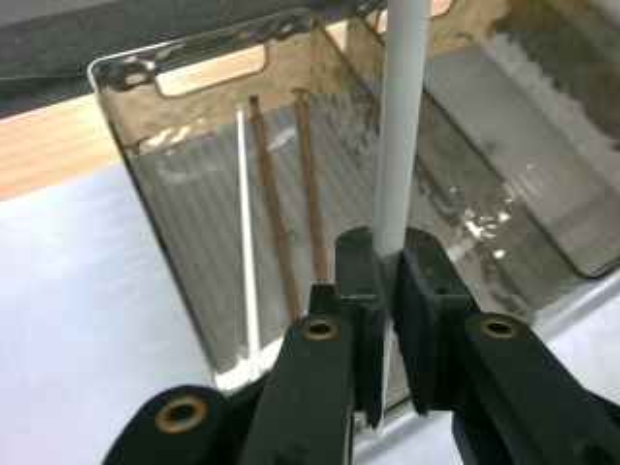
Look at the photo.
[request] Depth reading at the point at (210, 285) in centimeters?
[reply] 28.5 cm from the camera.
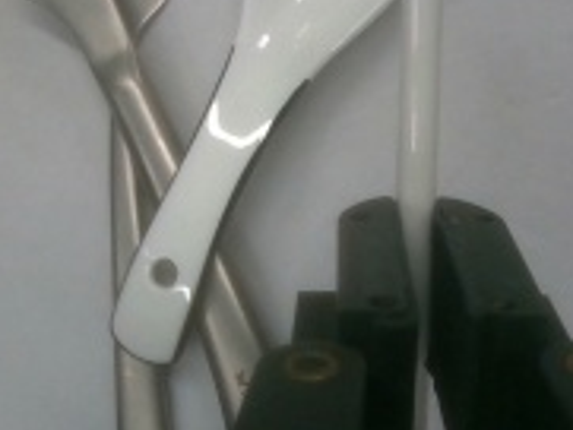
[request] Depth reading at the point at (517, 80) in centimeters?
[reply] 14.8 cm from the camera.
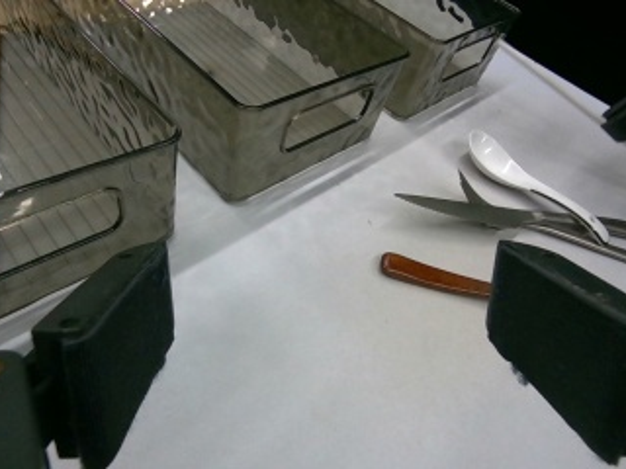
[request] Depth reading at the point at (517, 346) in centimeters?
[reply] 8.9 cm from the camera.
